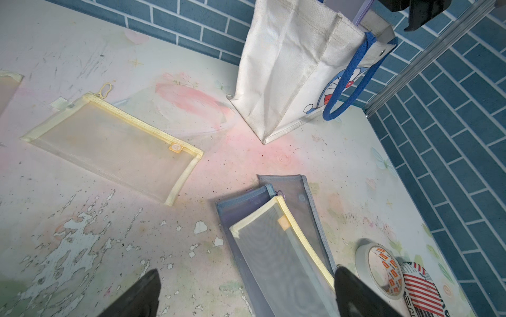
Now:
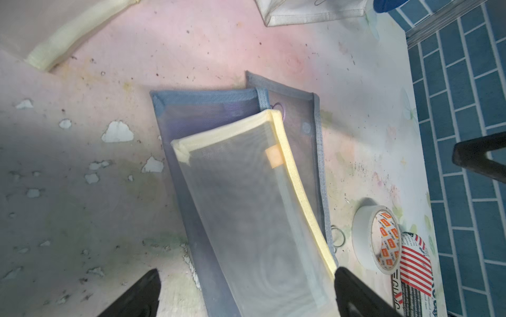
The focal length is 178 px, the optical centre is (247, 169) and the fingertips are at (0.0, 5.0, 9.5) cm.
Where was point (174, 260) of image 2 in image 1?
[237, 298]
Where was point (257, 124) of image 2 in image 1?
[270, 206]
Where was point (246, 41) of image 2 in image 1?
[254, 157]
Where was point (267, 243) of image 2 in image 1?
[290, 280]
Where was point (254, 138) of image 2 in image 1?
[270, 214]
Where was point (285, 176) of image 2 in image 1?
[293, 234]
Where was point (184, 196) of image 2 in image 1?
[238, 257]
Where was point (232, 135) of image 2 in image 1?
[257, 216]
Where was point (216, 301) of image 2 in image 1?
out of view
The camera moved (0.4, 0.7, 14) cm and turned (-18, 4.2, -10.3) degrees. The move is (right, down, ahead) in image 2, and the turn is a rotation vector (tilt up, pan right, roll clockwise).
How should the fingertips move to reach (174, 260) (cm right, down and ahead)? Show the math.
Match in image 1: (237, 298)
Lens distortion: small, but non-square pixels can throw off triangulation
Depth by eye ~ 14.9 cm
Right of the camera ~ -6.1 cm
Down from the camera ~ 7.1 cm
Offset = (right, down, depth) - fingertips = (-6.1, 7.1, 14.9) - (0.0, 5.0, 9.5) = (-6.1, 2.1, 5.4) cm
Between the fingers? no
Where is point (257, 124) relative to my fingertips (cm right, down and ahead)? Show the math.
Match in image 1: (270, 206)
Lens distortion: small, but non-square pixels can throw off triangulation
Depth by eye ~ 20.0 cm
Right of the camera ~ 1.1 cm
Down from the camera ~ -4.7 cm
Offset = (right, down, depth) - fingertips = (1.1, -4.7, 20.0) - (0.0, 5.0, 9.5) = (1.1, -9.7, 10.5) cm
Between the fingers? no
